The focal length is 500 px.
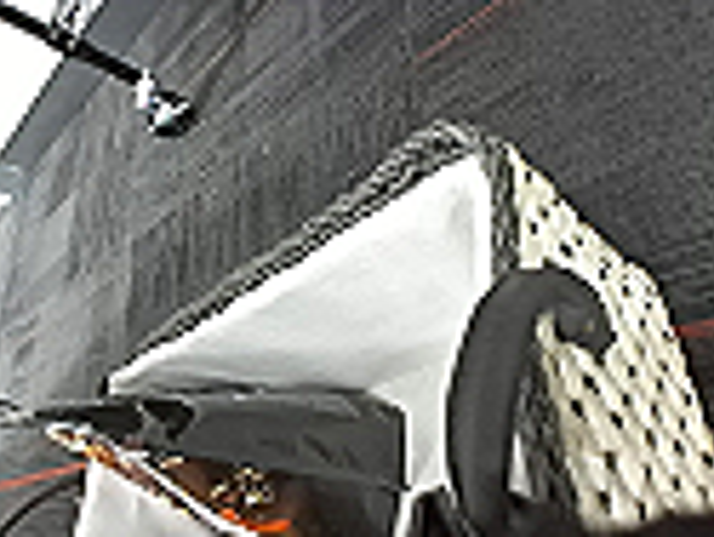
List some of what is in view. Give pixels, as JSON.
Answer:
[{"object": "basket", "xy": [591, 385]}]

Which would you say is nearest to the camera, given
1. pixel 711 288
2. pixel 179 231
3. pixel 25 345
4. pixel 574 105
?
pixel 711 288

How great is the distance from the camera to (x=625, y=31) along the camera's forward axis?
1.149 feet

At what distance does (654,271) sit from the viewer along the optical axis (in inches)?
11.83

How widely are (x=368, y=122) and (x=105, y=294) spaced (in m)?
0.661

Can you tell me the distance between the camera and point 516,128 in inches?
15.61

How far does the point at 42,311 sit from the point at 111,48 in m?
0.637

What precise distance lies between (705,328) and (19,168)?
185.8cm

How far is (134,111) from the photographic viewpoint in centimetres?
108.6

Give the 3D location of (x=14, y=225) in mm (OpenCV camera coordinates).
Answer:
(-1087, -136, 1647)

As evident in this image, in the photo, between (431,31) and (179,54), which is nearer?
(431,31)

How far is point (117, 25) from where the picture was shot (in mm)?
1157

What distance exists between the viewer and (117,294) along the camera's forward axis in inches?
35.80

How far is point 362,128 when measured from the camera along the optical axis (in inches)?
21.13

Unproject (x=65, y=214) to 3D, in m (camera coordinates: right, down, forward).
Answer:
(-0.710, -0.133, 1.260)

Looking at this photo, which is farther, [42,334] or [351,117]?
[42,334]

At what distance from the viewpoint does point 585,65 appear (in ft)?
1.204

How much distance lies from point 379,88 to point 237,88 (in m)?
0.328
